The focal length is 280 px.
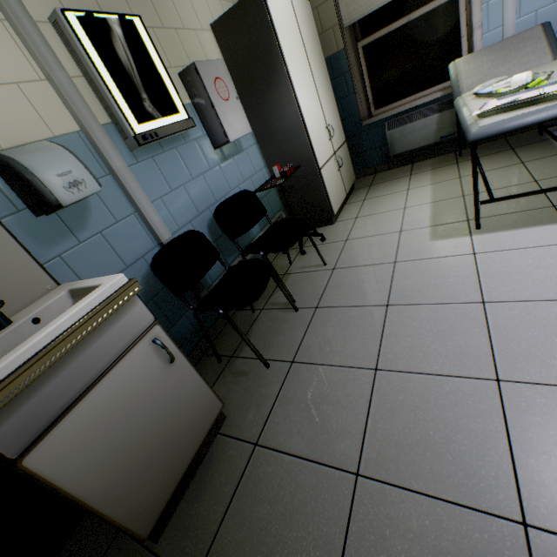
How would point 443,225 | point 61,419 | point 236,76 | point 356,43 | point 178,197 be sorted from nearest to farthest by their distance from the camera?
point 61,419
point 178,197
point 443,225
point 236,76
point 356,43

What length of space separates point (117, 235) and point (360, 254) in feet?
6.09

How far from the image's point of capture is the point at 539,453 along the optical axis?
0.94 m

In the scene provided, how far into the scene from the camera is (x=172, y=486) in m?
1.21

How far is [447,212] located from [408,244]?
550mm

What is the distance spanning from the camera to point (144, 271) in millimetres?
1808

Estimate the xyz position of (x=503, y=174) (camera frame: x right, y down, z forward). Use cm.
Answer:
(211, -98, 261)

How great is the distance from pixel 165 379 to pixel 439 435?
1.15 meters

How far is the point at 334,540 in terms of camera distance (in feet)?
3.15

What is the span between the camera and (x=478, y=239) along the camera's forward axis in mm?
1979

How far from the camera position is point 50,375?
2.90ft

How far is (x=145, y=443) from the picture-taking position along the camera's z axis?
1131 millimetres

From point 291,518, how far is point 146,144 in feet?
7.04

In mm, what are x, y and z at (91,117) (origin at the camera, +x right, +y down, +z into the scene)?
(-1049, -907, 1565)

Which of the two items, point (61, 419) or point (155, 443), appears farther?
point (155, 443)

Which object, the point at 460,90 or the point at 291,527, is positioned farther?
the point at 460,90

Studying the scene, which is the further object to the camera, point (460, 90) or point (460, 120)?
point (460, 90)

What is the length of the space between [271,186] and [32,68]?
163 centimetres

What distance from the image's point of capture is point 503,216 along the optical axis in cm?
209

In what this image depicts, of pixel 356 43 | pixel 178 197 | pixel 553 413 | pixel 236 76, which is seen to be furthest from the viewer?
pixel 356 43

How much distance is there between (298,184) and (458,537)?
288 cm

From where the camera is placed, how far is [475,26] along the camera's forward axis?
2.91m

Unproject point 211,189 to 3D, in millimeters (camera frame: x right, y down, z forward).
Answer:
(-569, -763, 2381)
